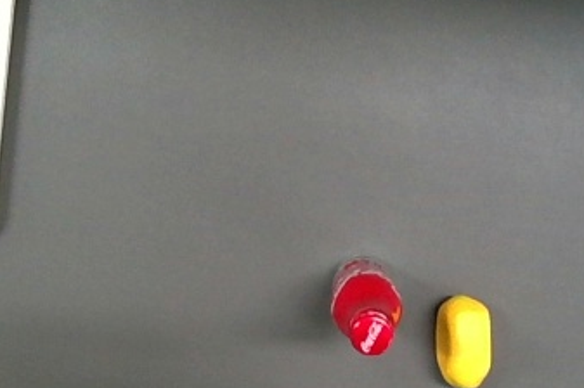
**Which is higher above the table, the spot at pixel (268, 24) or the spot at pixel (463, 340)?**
the spot at pixel (463, 340)

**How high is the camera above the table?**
592 mm

